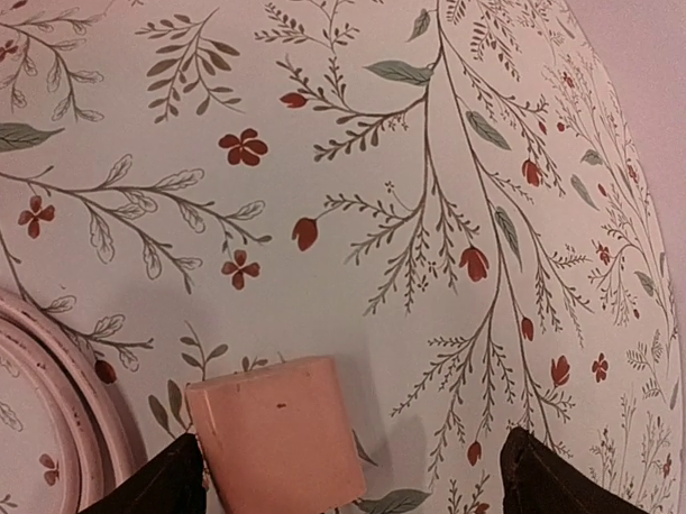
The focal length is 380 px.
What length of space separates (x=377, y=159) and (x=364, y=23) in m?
0.08

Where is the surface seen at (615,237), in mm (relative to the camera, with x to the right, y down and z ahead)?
(181, -13, 210)

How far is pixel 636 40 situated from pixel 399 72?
27.8cm

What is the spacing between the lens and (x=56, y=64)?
0.369ft

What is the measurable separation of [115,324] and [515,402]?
16.0cm

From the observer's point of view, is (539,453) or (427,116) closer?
(539,453)

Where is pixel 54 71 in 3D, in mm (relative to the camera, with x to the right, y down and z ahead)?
(-117, -75, 112)

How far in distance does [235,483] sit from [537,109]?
0.812 feet

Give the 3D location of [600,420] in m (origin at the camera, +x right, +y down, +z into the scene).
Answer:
(0.144, 0.092, 0.168)

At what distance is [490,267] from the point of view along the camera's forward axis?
16.0 cm

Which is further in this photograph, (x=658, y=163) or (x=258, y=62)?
(x=658, y=163)

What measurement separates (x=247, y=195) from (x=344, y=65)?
0.263 ft

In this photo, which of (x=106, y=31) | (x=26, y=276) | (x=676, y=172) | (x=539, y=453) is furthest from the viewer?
(x=676, y=172)

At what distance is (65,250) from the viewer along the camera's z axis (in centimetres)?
10.2

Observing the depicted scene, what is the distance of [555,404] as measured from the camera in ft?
0.52

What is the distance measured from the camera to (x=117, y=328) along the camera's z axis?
10.4 centimetres

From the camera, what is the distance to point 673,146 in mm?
229

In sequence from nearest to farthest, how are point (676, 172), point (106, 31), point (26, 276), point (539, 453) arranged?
point (539, 453), point (26, 276), point (106, 31), point (676, 172)

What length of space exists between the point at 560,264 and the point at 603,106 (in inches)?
7.32

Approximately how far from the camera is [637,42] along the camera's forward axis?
0.24 m

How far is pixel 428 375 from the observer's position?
13.7 cm

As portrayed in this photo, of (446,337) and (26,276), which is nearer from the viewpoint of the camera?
(26,276)

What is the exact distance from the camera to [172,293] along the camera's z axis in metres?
0.11
